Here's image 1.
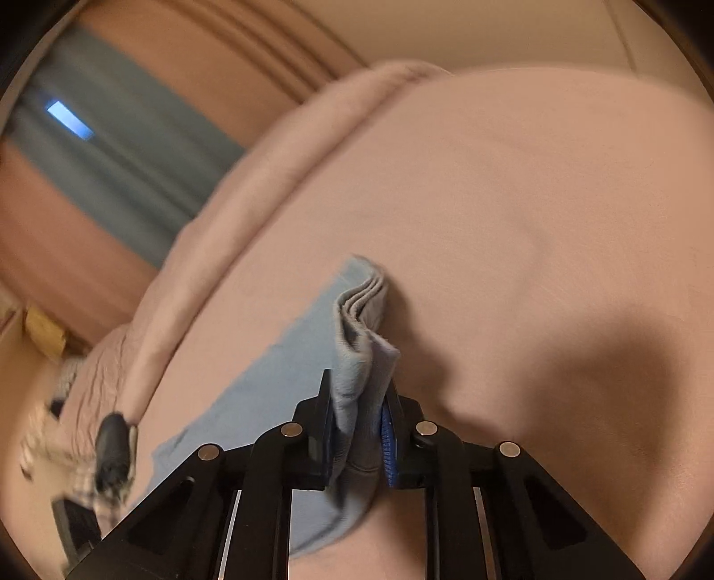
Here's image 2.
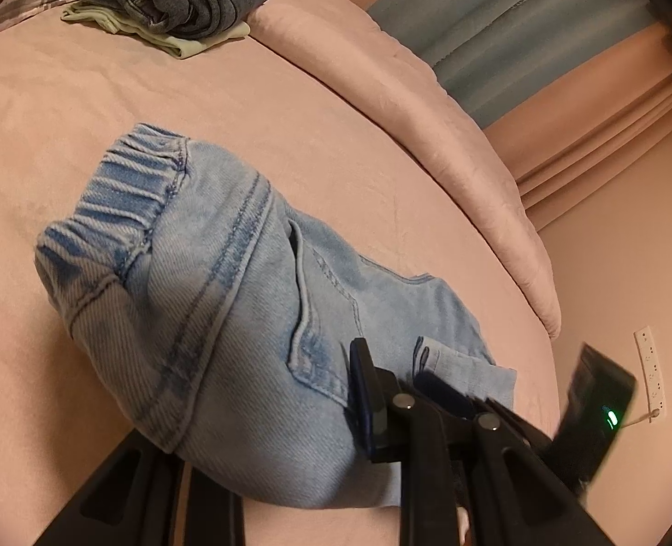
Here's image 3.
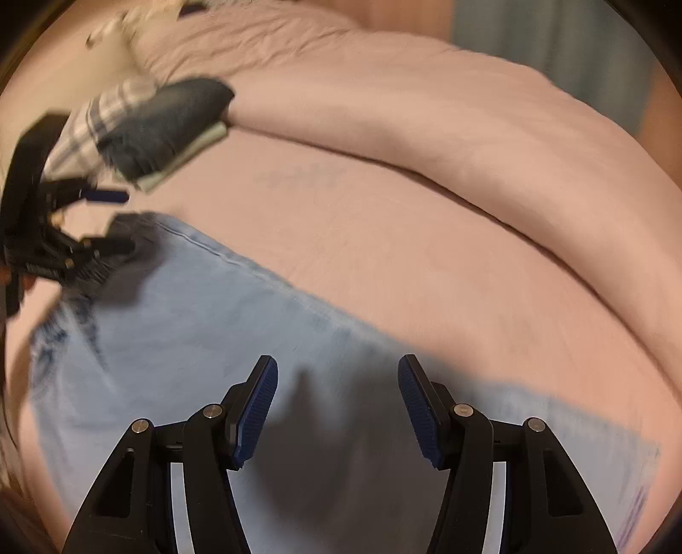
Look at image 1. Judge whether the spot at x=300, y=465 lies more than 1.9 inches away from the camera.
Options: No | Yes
Yes
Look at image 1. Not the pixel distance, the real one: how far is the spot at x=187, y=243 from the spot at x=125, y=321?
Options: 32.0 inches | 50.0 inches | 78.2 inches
32.0 inches
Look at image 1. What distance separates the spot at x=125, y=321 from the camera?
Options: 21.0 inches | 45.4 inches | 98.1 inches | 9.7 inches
45.4 inches
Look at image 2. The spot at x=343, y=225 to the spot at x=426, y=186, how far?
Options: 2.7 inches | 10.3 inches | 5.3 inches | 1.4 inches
10.3 inches
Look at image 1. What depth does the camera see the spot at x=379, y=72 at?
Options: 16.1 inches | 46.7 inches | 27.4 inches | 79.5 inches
16.1 inches
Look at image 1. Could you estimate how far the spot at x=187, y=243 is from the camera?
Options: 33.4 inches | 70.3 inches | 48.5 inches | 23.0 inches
33.4 inches
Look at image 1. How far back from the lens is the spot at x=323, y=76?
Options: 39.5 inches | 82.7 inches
39.5 inches
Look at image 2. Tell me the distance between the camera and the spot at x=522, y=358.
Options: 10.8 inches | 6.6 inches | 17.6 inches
17.6 inches
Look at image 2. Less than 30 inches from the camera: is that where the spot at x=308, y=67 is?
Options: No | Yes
Yes
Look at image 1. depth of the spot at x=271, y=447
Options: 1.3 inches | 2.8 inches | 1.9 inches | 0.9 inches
2.8 inches
